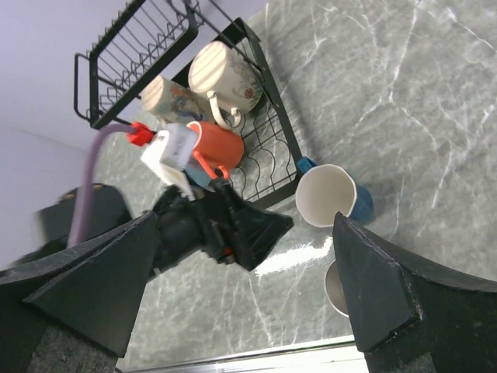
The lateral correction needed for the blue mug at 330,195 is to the right.
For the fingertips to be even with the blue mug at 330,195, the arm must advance 17.0 cm.
